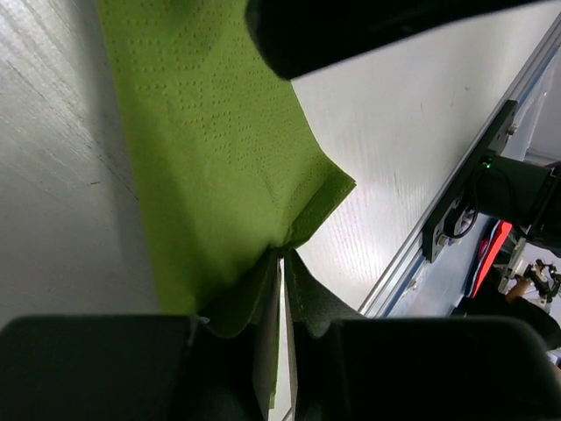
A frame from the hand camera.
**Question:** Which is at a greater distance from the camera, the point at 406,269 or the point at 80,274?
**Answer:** The point at 406,269

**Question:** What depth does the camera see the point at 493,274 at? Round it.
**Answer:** 123 inches

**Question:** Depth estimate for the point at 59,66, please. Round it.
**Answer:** 3 inches

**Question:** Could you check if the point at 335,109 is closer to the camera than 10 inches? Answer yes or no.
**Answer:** Yes

